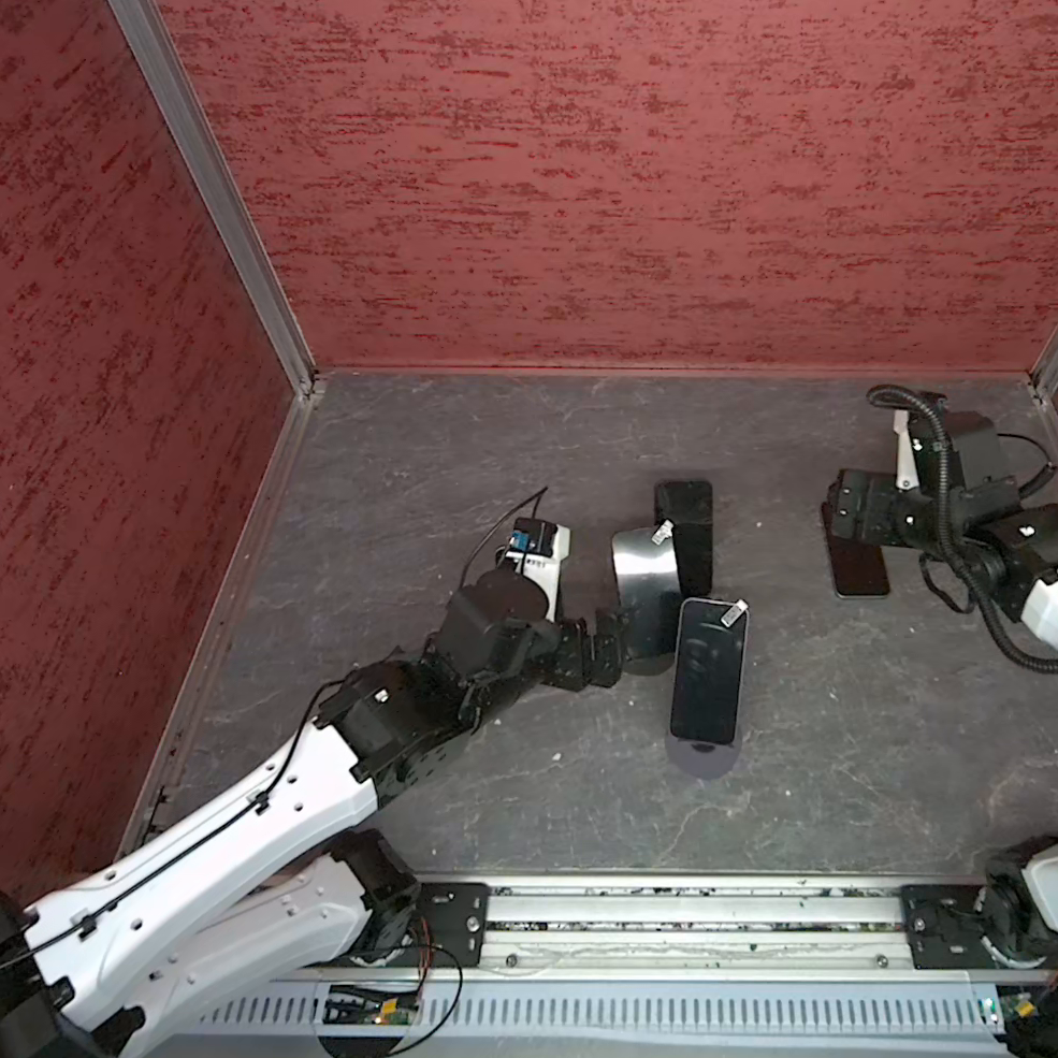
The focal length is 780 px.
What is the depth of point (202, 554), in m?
1.01
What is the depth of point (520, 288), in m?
1.14
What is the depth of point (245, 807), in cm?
47.4
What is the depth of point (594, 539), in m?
0.88
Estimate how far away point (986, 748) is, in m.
0.88
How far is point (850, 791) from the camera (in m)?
0.84
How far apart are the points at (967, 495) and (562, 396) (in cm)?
71.9
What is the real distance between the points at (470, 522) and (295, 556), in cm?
23.0
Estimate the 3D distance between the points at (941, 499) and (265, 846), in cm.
51.7
